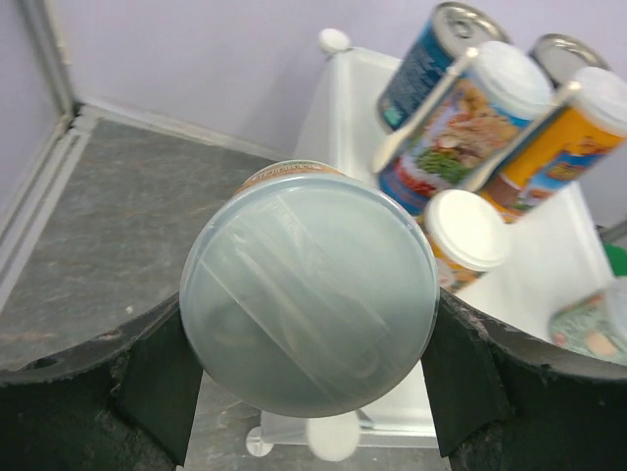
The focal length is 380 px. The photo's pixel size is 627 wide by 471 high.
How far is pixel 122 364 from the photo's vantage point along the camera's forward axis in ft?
0.262

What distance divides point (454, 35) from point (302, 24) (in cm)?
25.5

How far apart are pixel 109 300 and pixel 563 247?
572 millimetres

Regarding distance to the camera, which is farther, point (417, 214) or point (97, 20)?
point (97, 20)

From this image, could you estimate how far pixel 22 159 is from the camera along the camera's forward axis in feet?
1.946

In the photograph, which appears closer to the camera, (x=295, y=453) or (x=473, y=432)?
(x=473, y=432)

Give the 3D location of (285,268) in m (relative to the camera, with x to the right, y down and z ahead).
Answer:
(-0.009, 0.009, 0.103)

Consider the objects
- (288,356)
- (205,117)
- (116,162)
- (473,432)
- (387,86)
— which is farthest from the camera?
(205,117)

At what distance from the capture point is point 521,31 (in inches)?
19.76

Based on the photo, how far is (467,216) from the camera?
0.275 meters

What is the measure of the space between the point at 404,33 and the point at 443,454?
0.530 metres

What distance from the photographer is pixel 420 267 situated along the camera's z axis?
0.356ft

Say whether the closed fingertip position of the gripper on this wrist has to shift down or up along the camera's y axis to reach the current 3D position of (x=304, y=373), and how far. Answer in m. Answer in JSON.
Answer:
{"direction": "down", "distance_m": 0.021}

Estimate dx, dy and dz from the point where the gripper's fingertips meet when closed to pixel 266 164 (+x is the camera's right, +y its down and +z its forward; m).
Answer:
(-0.098, -0.152, 0.577)

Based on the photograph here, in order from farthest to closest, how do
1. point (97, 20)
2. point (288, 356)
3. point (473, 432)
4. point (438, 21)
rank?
point (97, 20), point (438, 21), point (288, 356), point (473, 432)

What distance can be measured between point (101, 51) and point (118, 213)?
10.00 inches

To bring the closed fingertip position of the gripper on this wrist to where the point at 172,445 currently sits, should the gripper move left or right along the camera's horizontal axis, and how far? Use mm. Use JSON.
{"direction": "left", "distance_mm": 38}

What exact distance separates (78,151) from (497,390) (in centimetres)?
72.4

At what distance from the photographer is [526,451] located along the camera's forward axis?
67 millimetres

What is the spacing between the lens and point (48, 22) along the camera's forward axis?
54.8 cm

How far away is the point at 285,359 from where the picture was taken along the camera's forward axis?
11.0 centimetres

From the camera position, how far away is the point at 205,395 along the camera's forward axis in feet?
1.671

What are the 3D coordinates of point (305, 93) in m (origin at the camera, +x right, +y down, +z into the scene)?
(-0.024, -0.226, 0.612)

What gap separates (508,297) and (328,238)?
30.2cm

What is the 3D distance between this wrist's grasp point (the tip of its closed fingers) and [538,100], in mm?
216

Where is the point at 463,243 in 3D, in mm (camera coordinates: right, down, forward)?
(99, 6, 261)

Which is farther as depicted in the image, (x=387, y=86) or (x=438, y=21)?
(x=387, y=86)
